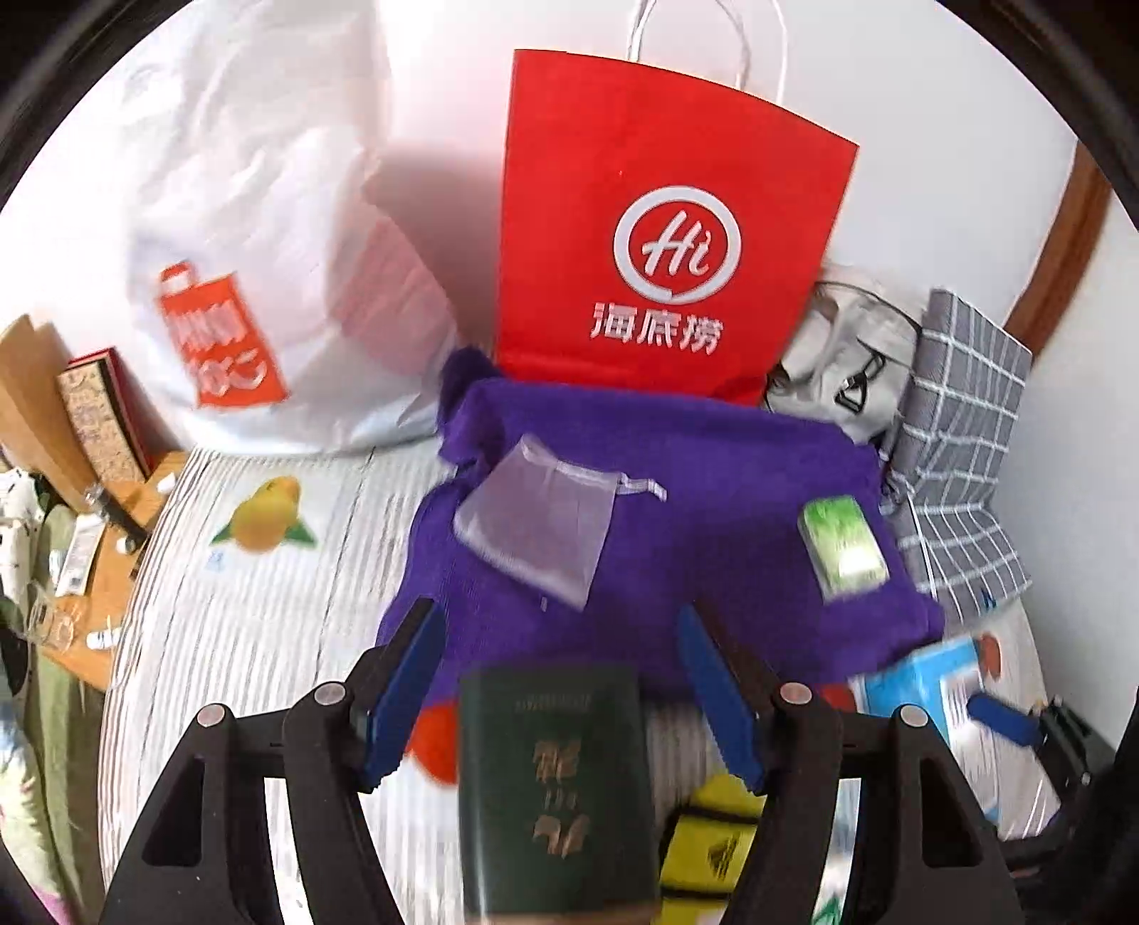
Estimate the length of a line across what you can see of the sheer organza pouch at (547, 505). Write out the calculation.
Physical size ≈ 8.5 cm
Edge pixels: (496, 467), (603, 546)
Apparent size = √((603 - 496)² + (546 - 467)²) = 133 px
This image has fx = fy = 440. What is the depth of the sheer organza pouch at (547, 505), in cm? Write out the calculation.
Depth = focal length × physical size / apparent size = 440 × 8.5 / 133 = 28.1 cm
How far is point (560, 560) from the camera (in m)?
0.268
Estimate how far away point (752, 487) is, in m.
0.329
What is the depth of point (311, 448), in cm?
27.7
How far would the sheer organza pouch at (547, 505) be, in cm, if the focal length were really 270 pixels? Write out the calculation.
Depth = focal length × physical size / apparent size = 270 × 8.5 / 133 = 17.3 cm
